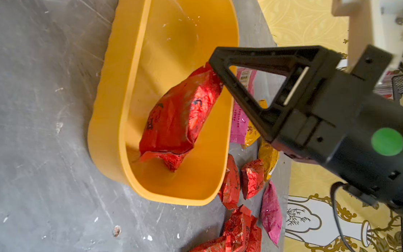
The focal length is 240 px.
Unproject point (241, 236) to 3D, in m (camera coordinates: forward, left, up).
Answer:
(0.408, -0.064, -0.173)

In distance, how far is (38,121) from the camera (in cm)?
17.7

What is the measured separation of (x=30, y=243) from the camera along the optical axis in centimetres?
17.0

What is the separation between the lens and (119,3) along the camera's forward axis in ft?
0.769

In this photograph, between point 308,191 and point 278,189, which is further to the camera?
point 308,191

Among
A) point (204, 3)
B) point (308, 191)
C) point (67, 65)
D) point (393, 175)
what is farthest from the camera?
point (308, 191)

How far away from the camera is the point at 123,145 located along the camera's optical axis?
0.168m

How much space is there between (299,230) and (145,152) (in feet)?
2.412

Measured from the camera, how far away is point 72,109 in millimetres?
201

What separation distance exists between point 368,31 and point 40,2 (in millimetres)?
239

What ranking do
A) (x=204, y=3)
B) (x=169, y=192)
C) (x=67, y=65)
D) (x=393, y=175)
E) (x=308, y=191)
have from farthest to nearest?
(x=308, y=191)
(x=204, y=3)
(x=169, y=192)
(x=67, y=65)
(x=393, y=175)

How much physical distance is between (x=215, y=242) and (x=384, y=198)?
0.247m

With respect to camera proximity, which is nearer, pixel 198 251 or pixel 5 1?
pixel 5 1

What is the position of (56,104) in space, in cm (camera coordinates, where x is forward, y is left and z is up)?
(18.9, 12.0, 1.6)

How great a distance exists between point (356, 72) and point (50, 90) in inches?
8.34

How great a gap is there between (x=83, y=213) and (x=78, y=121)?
0.254 ft

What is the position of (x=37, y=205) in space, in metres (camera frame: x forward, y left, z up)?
(0.175, 0.127, -0.058)

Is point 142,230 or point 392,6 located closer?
point 392,6

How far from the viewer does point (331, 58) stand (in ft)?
0.542

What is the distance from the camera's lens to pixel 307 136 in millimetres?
148

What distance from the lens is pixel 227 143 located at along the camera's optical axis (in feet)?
0.995

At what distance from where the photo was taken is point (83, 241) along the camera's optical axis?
0.206m

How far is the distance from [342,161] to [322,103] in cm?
4.3
